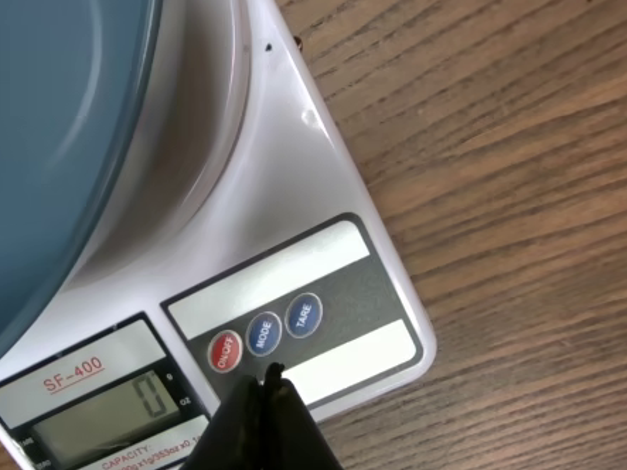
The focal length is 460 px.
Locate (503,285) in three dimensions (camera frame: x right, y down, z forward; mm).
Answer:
(64, 17, 164)

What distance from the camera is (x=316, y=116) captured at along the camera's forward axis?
5.26 inches

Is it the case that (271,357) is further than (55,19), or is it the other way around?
(271,357)

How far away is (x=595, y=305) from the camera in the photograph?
0.540 feet

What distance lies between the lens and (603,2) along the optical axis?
151 mm

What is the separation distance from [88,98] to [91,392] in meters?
0.10

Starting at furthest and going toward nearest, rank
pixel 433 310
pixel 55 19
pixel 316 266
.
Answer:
pixel 433 310, pixel 316 266, pixel 55 19

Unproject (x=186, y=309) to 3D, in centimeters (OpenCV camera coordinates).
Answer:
(-4.0, 2.3, 14.2)

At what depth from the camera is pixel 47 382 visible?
0.478 ft

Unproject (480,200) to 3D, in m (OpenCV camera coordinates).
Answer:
(0.055, -0.012, 0.159)

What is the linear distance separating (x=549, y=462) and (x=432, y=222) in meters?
0.10

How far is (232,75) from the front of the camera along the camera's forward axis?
0.12m

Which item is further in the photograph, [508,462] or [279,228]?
[508,462]

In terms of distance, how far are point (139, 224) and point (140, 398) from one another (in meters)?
0.06

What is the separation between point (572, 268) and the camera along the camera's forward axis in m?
0.16

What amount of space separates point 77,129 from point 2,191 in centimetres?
2.6

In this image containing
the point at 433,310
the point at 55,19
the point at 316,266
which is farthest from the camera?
the point at 433,310

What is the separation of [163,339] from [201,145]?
0.211ft

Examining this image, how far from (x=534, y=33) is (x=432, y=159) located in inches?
1.95

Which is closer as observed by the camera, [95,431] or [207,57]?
[207,57]

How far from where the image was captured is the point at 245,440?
0.07 metres

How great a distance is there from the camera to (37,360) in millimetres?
143

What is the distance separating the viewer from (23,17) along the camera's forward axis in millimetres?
112
